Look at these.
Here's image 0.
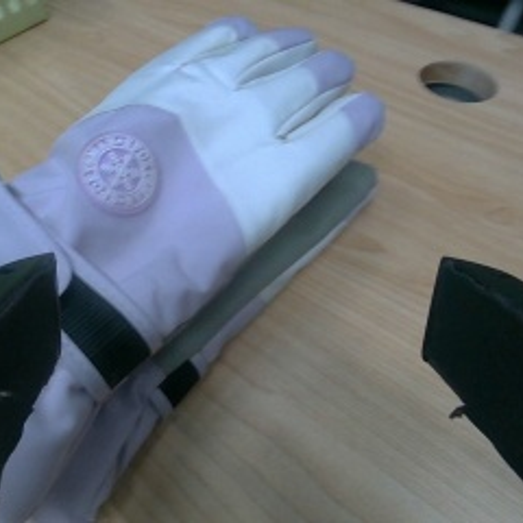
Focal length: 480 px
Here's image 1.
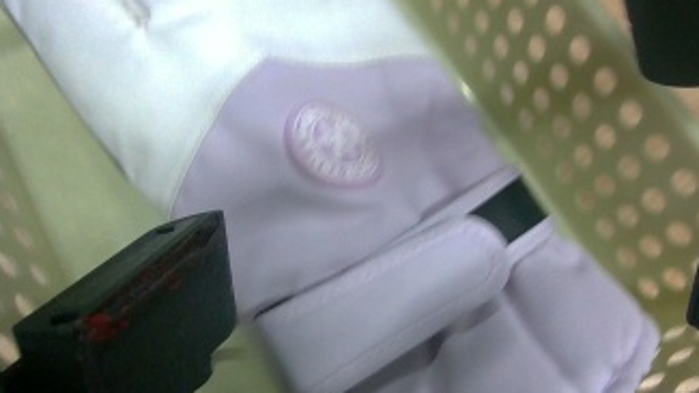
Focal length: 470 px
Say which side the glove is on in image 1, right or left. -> right
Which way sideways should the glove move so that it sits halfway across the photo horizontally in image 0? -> right
